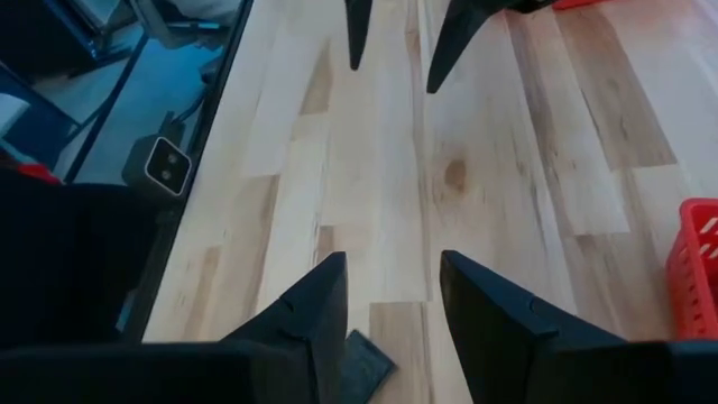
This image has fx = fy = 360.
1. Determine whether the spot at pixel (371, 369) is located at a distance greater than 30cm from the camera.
no
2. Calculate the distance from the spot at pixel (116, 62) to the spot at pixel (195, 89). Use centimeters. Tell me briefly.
About 83.6cm.
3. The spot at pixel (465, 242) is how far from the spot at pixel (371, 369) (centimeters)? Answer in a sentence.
My estimate is 10.7cm.
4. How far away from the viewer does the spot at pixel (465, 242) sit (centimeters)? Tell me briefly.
Looks like 26.1cm.
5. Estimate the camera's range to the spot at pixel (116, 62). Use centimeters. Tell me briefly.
Somewhere near 228.0cm.
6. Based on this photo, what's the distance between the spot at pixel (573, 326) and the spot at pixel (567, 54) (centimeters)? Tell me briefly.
Estimated: 33.9cm.
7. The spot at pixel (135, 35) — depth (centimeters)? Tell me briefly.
Approximately 240.5cm.
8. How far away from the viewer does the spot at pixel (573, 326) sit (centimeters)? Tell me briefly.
Depth: 6.3cm.
